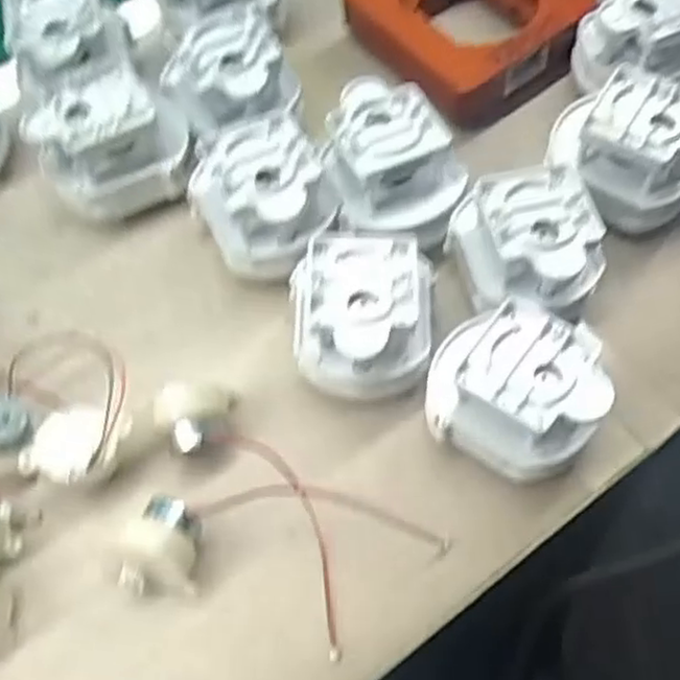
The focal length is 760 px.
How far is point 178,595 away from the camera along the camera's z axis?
0.296 m

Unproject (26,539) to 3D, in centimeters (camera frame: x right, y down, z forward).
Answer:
(-12.9, 8.2, 30.9)

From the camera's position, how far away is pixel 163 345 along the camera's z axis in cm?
35.1

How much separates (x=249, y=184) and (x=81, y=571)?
0.176m

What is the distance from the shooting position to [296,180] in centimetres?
33.4

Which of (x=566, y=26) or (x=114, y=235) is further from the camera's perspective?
(x=566, y=26)

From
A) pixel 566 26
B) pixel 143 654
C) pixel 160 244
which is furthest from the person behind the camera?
pixel 566 26

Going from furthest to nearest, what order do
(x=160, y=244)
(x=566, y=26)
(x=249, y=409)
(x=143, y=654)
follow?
1. (x=566, y=26)
2. (x=160, y=244)
3. (x=249, y=409)
4. (x=143, y=654)

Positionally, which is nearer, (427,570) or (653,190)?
(427,570)

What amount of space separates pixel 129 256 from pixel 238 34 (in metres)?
0.114

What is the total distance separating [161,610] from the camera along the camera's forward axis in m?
0.294

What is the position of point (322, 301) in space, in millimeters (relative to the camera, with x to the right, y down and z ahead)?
(-7, -15, 307)

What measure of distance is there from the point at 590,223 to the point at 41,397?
0.242 meters

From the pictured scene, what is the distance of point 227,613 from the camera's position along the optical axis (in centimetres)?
29.4

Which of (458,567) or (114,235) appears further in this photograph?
(114,235)

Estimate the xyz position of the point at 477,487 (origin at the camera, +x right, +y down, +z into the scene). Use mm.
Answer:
(59, 63, 314)

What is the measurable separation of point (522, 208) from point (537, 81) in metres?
0.126

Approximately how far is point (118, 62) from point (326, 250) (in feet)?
0.472

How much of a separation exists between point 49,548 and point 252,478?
8.7cm

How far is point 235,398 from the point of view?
1.113 feet

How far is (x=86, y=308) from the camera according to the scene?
1.173 feet

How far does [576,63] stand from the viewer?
41.9 centimetres

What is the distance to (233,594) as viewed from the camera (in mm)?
297
